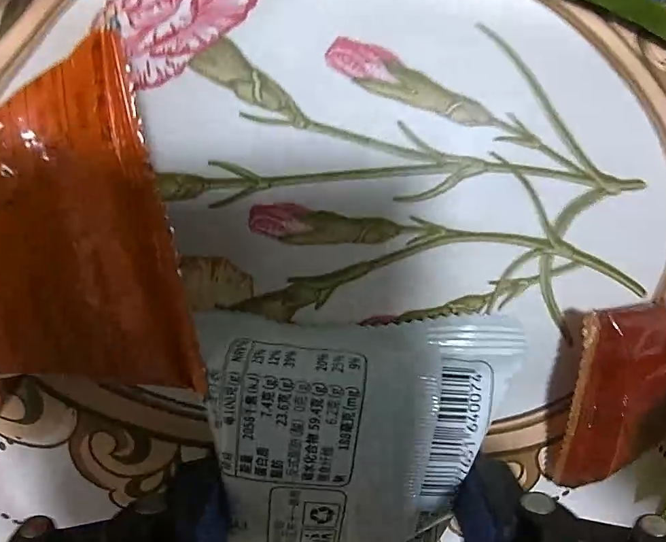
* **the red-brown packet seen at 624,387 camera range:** 9.8 cm
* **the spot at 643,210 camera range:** 9.5 cm
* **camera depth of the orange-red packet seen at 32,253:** 8.5 cm
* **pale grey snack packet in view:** true
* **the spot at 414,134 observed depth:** 9.2 cm
